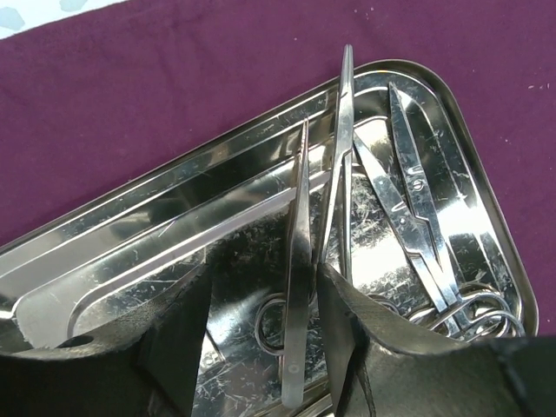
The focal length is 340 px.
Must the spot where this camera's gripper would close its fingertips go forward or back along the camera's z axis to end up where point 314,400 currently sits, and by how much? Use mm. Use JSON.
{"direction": "forward", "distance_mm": 21}

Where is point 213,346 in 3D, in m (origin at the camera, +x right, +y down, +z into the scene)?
(-0.034, 0.065, 0.162)

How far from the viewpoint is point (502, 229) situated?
0.16m

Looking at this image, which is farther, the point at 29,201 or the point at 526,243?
the point at 526,243

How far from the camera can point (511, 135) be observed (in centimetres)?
16.4

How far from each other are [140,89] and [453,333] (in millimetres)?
187

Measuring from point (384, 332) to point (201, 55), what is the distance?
134mm

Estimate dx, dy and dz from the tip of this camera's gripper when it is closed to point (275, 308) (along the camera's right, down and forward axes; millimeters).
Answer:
(4, 22, 14)

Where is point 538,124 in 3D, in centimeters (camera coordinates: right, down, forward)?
(12.5, -4.3, 16.4)

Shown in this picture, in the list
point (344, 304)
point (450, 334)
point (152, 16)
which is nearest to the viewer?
point (344, 304)

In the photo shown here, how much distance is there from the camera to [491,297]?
0.545 ft

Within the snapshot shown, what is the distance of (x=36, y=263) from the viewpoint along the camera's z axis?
0.15 m

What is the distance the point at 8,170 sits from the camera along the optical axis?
0.15 metres

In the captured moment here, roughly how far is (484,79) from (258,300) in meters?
0.15

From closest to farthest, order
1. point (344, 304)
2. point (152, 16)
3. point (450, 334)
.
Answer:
point (344, 304) < point (152, 16) < point (450, 334)

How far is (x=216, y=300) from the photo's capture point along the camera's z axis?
6.28 inches

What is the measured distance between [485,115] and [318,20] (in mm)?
91

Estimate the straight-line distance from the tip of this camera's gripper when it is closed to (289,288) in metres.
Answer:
0.02

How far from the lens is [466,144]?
0.510ft

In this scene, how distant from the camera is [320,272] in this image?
0.13 meters

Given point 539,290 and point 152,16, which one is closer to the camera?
point 152,16

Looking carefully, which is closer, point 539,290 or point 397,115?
point 397,115

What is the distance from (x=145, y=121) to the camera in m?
0.15

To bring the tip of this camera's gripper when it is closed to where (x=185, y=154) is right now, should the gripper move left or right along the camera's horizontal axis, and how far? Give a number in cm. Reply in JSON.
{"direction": "left", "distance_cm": 3.5}

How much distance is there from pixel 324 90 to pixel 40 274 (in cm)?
15.3

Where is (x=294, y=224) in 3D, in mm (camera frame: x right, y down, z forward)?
(5, 6, 155)

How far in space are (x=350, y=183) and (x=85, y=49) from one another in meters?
0.13
